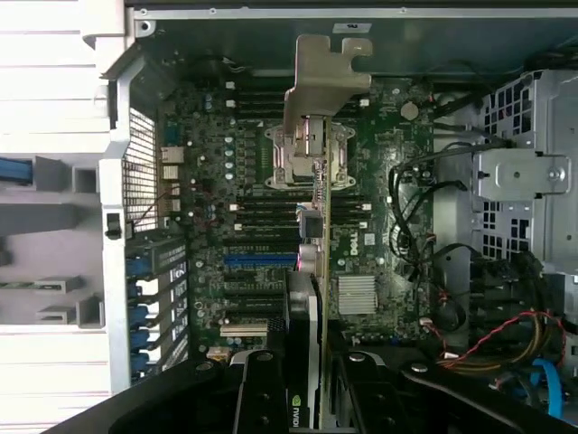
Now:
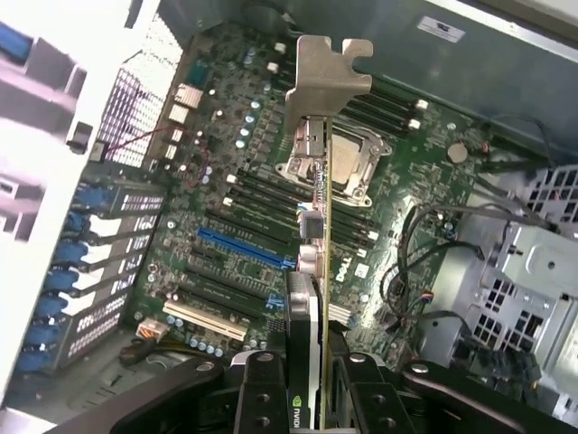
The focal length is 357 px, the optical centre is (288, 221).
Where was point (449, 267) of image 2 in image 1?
[440, 207]
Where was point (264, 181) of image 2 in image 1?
[260, 198]
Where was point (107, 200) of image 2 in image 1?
[147, 264]
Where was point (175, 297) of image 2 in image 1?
[226, 321]
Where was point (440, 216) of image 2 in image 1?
[416, 169]
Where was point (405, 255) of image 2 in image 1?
[400, 212]
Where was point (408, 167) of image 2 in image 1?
[374, 139]
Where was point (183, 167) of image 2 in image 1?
[191, 213]
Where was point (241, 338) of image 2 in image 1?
hidden
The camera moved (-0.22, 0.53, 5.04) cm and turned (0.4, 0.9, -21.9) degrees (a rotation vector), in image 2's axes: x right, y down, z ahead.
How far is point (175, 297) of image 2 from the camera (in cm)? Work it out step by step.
In image 1: (226, 321)
Lens distortion: small
Corrected for the turn = (226, 321) rotated by (-0.4, -0.9, 21.9) degrees = (187, 292)
Parallax in x = 187 - 175 = 12 px
Pixels from centre = 187 - 288 = -101 px
Depth = (focal length * move right - pixels from centre * move ahead) / parallax = (357 * (-0.22) - (-101) * 5.04) / 12 = (-78.54 - (-509.04)) / 12 = 430.5 / 12 = 35.9 cm
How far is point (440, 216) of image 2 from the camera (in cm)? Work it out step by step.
In image 1: (416, 169)
Lens distortion: small
Corrected for the turn = (416, 169) rotated by (-0.4, -0.9, 21.9) degrees = (419, 222)
Parallax in x = 419 - 440 = -21 px
Pixels from centre = 419 - 288 = 131 px
Depth = (focal length * move right - pixels from centre * move ahead) / parallax = (357 * (-0.22) - 131 * 5.04) / (-21) = (-78.54 - 660.24) / (-21) = -738.78 / (-21) = 35.2 cm
